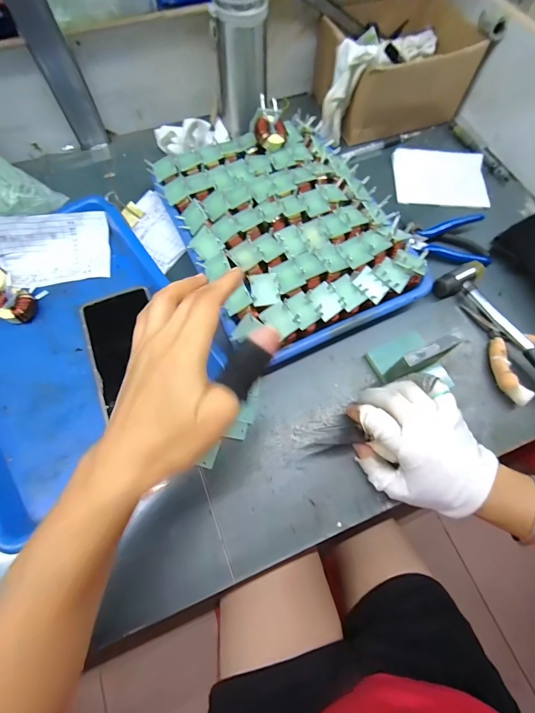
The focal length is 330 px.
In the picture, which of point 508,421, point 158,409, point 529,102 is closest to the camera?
point 158,409

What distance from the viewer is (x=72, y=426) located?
1.095 feet

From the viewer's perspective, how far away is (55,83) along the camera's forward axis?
41.4cm

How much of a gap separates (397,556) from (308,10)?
0.811 m

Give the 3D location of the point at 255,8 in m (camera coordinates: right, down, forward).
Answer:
(-0.014, -0.409, 0.382)

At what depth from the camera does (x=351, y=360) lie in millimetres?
365

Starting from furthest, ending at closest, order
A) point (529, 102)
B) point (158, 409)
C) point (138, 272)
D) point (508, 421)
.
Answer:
point (529, 102)
point (138, 272)
point (508, 421)
point (158, 409)

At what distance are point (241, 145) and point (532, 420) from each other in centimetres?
48.0

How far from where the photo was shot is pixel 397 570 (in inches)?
19.41

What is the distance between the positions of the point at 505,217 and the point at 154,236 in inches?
19.12

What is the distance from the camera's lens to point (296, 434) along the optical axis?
0.332 m

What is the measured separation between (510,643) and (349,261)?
3.718ft

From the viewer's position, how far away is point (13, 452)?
0.318m

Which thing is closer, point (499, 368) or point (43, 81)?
point (499, 368)

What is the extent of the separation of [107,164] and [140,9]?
0.227m

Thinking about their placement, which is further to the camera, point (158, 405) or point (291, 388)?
point (291, 388)

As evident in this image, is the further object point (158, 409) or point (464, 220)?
point (464, 220)

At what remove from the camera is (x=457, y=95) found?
0.499 meters

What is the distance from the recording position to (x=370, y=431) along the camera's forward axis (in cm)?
28.2

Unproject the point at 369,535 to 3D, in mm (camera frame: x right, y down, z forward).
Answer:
(163, 287, 522)

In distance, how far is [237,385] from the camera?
195 mm

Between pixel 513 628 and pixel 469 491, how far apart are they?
0.959 m

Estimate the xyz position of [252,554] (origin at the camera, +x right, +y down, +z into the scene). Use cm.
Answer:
(-1.3, 17.6, 29.0)
